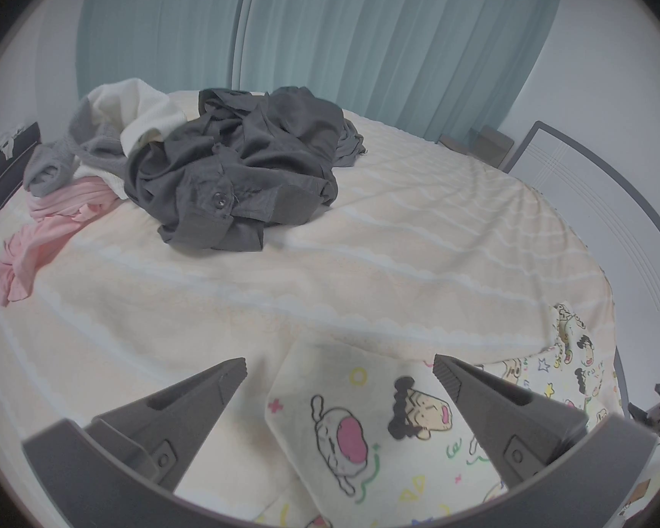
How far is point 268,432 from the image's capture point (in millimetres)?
97

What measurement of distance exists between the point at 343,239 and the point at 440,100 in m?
1.36

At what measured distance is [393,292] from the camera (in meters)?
0.19

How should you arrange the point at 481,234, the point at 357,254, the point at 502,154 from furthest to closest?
the point at 502,154 → the point at 481,234 → the point at 357,254

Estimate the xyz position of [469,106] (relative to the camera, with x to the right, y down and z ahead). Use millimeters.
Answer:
(925, -1057, 913)

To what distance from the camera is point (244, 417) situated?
0.327 ft

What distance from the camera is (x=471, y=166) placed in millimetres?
702

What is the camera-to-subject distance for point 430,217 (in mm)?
305

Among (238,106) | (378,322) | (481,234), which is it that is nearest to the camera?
(378,322)

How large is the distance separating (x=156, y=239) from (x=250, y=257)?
0.11 m

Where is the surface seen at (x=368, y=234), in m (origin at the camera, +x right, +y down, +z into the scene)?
(0.047, -0.036, 0.237)

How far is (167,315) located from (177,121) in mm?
213

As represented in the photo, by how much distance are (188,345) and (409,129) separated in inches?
57.76

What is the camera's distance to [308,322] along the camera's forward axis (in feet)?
0.49

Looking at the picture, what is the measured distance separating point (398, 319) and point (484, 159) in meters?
1.41

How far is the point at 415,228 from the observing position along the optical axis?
0.27 metres

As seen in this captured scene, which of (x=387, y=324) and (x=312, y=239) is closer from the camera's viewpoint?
(x=387, y=324)

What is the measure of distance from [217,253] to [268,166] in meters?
0.11

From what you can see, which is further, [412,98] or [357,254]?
[412,98]

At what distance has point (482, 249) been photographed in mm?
284

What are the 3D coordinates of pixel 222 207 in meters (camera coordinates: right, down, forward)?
(-0.085, -0.045, 0.142)

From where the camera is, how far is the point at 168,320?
124 mm

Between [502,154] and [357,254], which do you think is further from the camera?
[502,154]
